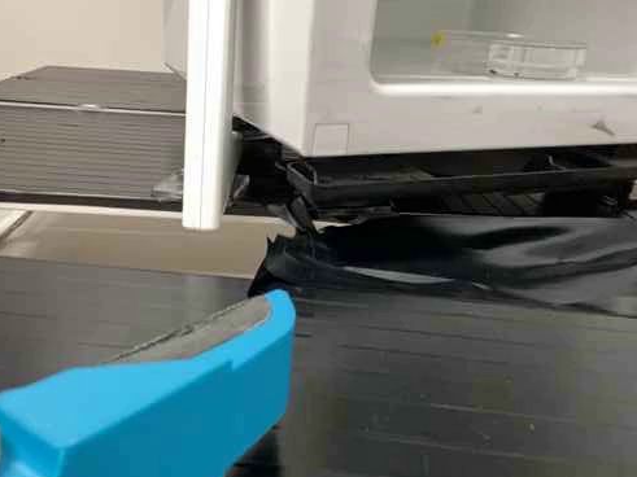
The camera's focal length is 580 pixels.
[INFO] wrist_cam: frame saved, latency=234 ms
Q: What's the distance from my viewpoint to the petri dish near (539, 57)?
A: 35.0 centimeters
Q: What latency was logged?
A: 234 ms
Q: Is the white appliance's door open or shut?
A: The door is open.
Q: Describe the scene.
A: A white, box-like appliance stands open with a clear, round dish inside. Below it are black trays or parts, crumpled black plastic and a dark, ridged surface. A blue gripper finger with a grey pad reaches in from the lower left.
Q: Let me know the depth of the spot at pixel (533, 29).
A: 45.8 centimeters
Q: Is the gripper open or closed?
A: Can't tell from this view
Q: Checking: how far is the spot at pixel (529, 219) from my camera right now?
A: 35.0 centimeters
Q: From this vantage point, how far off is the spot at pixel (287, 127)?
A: 29.2 centimeters
